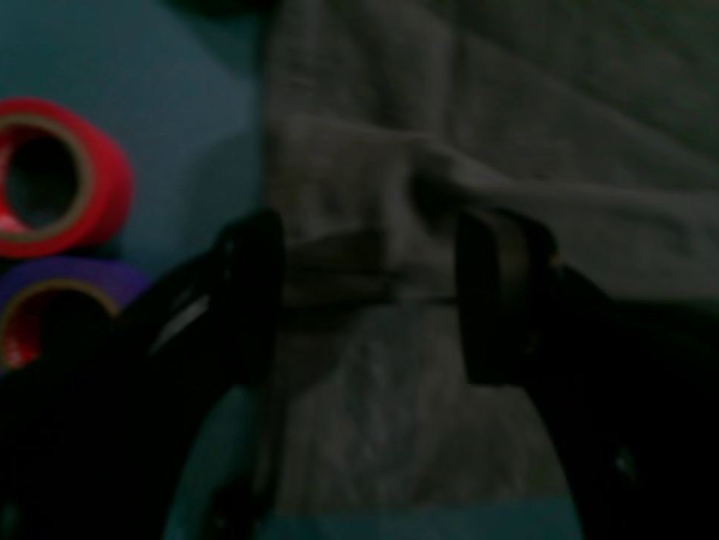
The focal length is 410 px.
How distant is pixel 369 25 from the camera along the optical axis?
155mm

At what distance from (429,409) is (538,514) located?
6.1 cm

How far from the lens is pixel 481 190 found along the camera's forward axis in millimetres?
145

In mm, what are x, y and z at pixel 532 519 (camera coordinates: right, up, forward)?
(67, -97, 152)

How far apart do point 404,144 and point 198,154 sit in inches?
2.91

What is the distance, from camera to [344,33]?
0.15 metres

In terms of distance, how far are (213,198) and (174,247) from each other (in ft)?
0.07

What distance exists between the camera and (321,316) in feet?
0.49

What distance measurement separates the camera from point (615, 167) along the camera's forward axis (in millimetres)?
159

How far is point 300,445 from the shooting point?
0.481 ft

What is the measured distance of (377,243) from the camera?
0.488ft

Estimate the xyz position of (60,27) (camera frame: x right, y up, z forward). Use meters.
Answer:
(-0.105, 0.086, 0.149)

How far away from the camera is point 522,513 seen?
0.498 ft

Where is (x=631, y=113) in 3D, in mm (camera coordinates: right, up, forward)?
(112, 64, 160)

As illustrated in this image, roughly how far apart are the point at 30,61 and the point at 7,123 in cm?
3.1

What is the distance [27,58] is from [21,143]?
3.1cm

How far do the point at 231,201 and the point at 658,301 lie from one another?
0.16 metres

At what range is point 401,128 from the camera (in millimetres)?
151
